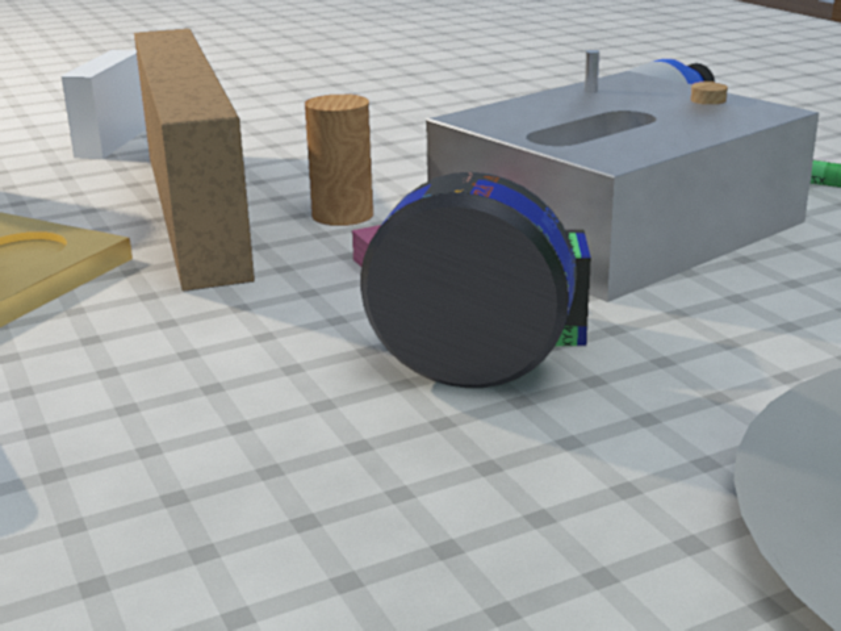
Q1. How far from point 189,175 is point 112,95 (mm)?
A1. Roughly 273 millimeters

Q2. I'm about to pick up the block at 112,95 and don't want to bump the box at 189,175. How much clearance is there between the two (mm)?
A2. Roughly 33 millimeters

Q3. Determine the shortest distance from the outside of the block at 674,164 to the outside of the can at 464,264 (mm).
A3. Roughly 67 millimeters

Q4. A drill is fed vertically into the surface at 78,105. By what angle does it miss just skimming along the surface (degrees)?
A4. Roughly 0 degrees

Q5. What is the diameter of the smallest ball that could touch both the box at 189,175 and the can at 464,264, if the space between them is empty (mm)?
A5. Roughly 103 millimeters

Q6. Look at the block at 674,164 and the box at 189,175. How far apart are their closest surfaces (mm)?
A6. Roughly 105 millimeters

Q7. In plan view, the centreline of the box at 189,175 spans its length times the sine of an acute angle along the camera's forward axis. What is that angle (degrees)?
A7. Roughly 74 degrees

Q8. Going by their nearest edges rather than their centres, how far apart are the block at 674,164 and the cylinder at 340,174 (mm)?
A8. Roughly 37 millimeters

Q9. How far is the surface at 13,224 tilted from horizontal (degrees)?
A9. Roughly 0 degrees

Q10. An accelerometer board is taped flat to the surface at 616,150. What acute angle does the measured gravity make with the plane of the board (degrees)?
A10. Roughly 90 degrees

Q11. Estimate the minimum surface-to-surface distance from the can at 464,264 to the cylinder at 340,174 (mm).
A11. Roughly 157 millimeters

